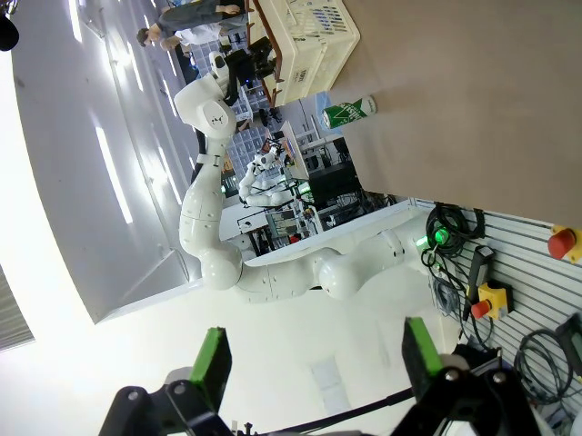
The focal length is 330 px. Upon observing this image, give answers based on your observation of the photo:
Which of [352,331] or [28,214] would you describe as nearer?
[352,331]

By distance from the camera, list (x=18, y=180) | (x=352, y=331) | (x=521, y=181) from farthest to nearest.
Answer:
(x=18, y=180), (x=352, y=331), (x=521, y=181)

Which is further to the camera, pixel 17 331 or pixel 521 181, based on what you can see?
pixel 17 331

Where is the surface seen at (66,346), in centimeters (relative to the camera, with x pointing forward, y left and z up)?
(137.1, 110.3, -61.1)

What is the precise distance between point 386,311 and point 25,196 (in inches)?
85.57

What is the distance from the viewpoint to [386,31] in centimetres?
54.0

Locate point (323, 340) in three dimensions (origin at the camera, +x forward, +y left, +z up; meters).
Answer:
(1.271, -0.169, -0.453)

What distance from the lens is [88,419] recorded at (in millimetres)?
1402

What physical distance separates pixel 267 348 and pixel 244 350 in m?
0.10

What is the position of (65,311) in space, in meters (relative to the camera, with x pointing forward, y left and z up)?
(1.711, 1.343, -0.520)

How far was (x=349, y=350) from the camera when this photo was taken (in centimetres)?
127.2

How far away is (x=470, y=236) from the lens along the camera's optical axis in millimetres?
728

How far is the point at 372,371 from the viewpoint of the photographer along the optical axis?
1.28m

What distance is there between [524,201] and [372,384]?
113.8 cm

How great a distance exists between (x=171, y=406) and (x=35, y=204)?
2194 mm

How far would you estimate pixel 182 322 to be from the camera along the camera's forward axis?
50.78 inches

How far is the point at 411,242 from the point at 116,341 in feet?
4.28

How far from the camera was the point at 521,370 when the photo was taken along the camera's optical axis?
24.95 inches

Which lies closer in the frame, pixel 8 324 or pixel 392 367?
pixel 392 367

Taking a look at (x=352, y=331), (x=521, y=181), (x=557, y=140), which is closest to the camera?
(x=557, y=140)

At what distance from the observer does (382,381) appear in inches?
50.37

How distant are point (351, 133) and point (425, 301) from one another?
75.6cm

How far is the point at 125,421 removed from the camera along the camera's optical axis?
0.08 metres
